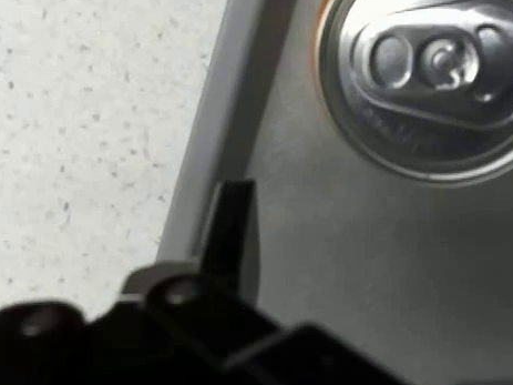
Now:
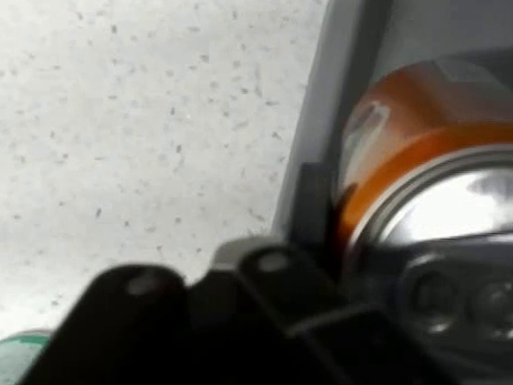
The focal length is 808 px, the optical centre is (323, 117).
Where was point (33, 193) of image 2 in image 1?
out of view
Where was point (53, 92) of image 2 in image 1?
out of view
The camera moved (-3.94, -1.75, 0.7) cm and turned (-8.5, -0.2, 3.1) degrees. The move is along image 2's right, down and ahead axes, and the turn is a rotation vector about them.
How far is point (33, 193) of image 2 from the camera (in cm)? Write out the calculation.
Same point in image 1: out of view, so can't triangulate
Depth ≈ 29.4 cm
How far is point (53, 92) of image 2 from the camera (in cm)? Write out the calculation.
Same point in image 1: out of view, so can't triangulate
Depth ≈ 28.1 cm
